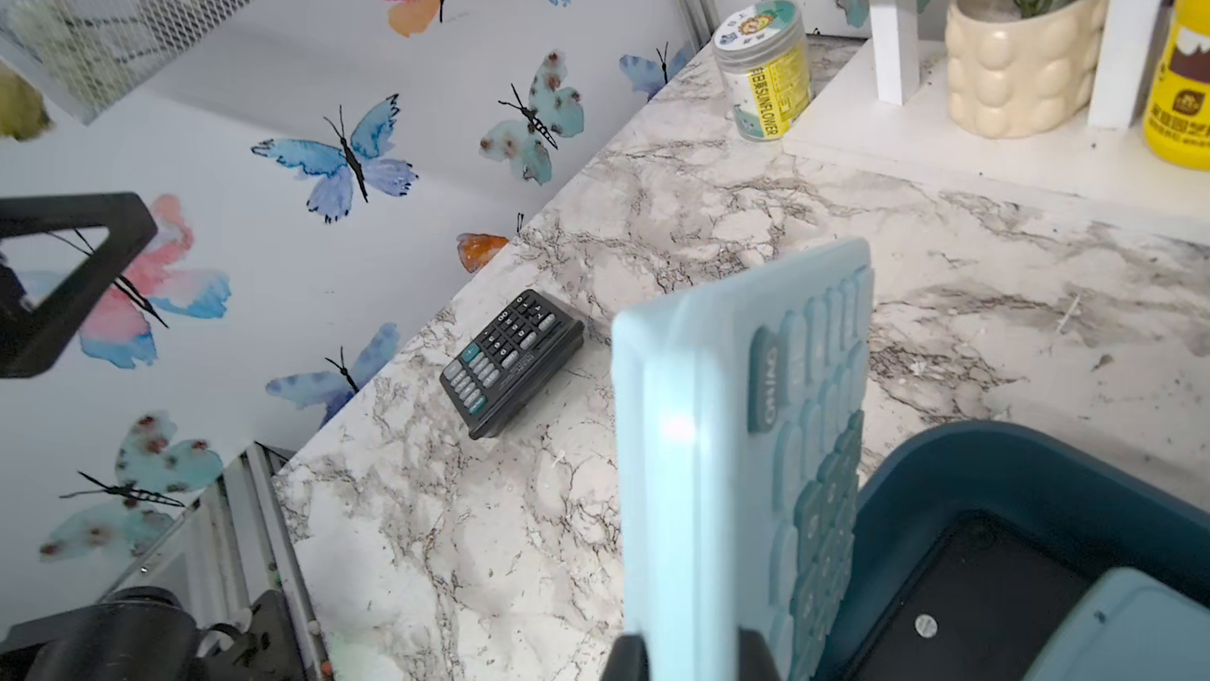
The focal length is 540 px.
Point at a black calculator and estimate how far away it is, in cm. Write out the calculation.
Pixel: (521, 349)
Endpoints: (459, 412), (561, 306)
Span in the image = sqrt((561 - 459)^2 + (412 - 306)^2) = 147 px
Physical span: about 12.0 cm
Distance from the camera = focal length * physical span / span in the image = 540 * 12.0 / 147 = 44.1 cm
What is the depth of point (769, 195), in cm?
49.1
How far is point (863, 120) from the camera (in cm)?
47.4
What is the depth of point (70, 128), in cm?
42.9
